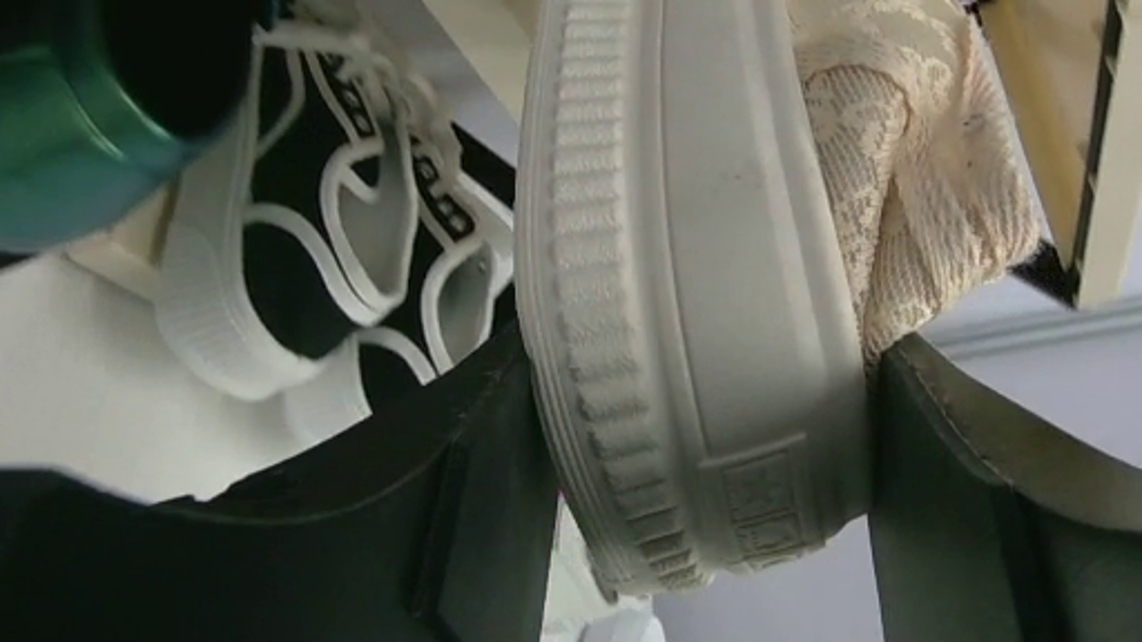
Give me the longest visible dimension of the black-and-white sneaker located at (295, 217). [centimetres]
17.3 cm.
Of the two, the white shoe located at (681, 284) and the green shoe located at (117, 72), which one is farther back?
The green shoe.
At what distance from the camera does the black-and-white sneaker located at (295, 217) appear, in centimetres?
35.8 cm.
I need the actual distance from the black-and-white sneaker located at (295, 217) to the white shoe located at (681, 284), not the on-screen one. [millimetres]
295 mm.
